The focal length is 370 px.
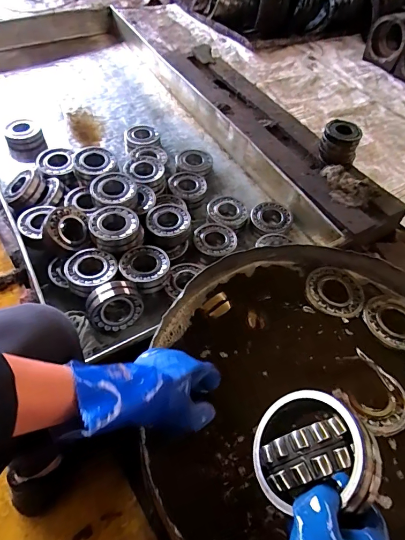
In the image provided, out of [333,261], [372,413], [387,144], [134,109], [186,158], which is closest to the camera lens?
[372,413]

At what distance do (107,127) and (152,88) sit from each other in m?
0.215

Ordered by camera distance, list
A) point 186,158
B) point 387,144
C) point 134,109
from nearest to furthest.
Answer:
point 186,158 → point 134,109 → point 387,144

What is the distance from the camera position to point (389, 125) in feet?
4.621

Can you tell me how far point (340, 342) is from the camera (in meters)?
0.604

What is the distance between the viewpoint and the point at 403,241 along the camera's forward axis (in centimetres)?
104.6

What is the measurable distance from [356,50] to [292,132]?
0.760m

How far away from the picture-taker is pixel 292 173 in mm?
1072

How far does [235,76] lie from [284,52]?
1.411 feet

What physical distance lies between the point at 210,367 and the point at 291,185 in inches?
23.52

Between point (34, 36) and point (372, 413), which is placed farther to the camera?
point (34, 36)

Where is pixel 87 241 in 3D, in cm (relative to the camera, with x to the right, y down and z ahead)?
(-24.9, -6.1, 79.2)

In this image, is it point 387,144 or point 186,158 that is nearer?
point 186,158

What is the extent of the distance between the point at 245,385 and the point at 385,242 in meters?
0.726

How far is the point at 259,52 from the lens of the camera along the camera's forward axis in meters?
1.537

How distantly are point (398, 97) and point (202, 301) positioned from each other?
4.533 feet

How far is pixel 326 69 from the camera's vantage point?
153.6 cm

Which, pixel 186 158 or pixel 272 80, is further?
pixel 272 80

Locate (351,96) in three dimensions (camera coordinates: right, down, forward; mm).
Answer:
(593, -692, 1463)

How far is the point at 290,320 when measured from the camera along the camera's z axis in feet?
2.044

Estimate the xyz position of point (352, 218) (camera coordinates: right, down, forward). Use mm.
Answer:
(403, -139, 987)

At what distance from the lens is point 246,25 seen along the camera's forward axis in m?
1.593

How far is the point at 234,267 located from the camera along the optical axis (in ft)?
2.134
